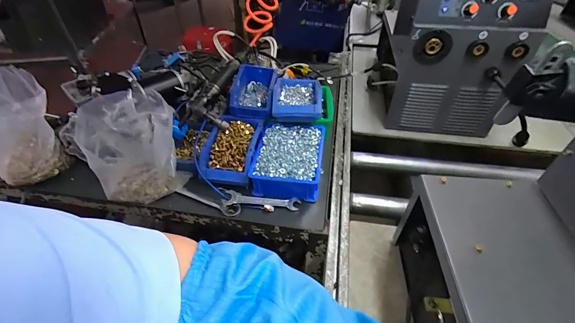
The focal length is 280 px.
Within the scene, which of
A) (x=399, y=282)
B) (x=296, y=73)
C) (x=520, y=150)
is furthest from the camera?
(x=296, y=73)

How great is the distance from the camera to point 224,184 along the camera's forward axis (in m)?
0.625

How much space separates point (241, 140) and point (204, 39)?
1.815m

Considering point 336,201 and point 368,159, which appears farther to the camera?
point 368,159

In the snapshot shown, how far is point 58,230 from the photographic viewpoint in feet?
0.621

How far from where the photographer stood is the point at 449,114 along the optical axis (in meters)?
0.737

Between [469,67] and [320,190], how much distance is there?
0.442 m

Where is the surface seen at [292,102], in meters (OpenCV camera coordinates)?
(0.012, -0.144, 0.690)

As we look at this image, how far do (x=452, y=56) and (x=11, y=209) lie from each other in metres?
0.763

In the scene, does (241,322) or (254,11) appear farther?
(254,11)

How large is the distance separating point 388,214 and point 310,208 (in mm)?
177

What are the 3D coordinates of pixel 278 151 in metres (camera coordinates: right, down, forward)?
(-0.019, -0.021, 0.620)

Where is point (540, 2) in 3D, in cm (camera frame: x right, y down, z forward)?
(51.4, -32.2, 57.5)

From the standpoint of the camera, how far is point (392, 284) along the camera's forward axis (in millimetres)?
481

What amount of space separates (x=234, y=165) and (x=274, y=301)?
42.5 cm

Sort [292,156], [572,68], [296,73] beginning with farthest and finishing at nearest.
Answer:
[296,73], [292,156], [572,68]

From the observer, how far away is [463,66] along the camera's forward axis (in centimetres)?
64.6

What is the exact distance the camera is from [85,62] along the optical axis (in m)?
1.708

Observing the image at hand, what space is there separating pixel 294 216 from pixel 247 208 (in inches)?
3.86

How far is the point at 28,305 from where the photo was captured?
0.542ft

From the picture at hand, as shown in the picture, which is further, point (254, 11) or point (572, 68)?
point (254, 11)

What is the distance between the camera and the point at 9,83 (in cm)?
60.1

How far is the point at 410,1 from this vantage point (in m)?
0.769
